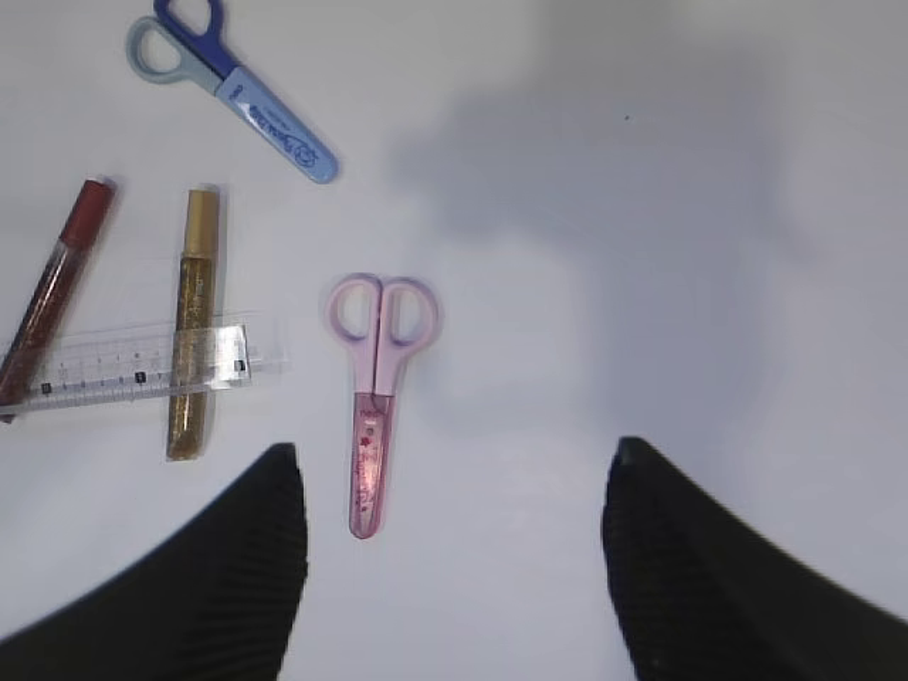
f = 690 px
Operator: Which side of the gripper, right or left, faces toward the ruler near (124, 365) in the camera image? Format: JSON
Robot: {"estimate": "left"}
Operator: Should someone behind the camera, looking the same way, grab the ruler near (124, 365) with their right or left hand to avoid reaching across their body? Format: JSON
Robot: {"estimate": "left"}
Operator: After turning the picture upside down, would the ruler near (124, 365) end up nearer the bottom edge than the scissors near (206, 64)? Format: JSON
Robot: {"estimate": "no"}
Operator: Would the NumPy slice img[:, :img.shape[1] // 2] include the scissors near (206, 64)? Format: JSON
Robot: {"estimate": "yes"}
